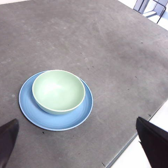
[request] What's the straight-line gap from fingertip to the blue plate at (79, 116) (centimeters)?
[reply] 31.1
[request] how far left or right do the fingers have to go to be in line with the green bowl at (58, 91)
Answer in centimeters. Positive means right.
[reply] -6.0
[request] Compute the depth of the green bowl at (58, 91) in camera coordinates. Answer in centimeters.
[reply] 47.4
